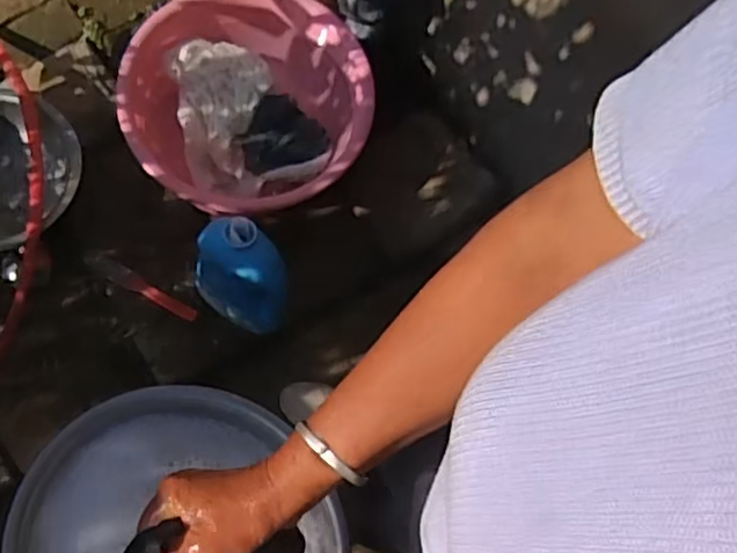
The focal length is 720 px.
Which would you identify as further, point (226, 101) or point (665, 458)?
point (226, 101)

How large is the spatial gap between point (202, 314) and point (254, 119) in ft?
1.174

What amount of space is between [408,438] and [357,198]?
3.403 feet

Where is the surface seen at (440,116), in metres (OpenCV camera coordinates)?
(0.113, -0.283, 1.481)

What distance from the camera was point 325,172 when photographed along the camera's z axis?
1.311 m

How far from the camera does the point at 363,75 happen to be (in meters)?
1.366

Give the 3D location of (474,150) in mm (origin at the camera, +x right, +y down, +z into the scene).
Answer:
(175, -221, 1486)

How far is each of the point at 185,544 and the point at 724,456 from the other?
29.8 centimetres

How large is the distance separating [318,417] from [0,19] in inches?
55.95

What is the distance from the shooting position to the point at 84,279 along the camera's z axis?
1.295 metres

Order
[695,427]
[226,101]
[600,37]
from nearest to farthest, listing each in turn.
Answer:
[695,427]
[600,37]
[226,101]

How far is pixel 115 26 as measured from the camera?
149.1 cm

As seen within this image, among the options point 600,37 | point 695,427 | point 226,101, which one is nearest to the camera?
point 695,427

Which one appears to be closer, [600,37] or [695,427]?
[695,427]

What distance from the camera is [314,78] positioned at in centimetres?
143.8

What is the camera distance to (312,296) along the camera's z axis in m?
1.436

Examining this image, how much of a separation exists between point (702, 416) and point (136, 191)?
1.276 metres

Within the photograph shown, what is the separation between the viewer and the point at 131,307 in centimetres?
127.3

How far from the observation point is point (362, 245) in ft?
4.824

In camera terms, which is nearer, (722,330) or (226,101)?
(722,330)

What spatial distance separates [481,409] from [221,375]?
104.0 centimetres

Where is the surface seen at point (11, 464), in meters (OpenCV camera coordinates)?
(-0.600, 0.310, 1.086)

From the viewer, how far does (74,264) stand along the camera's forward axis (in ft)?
4.257
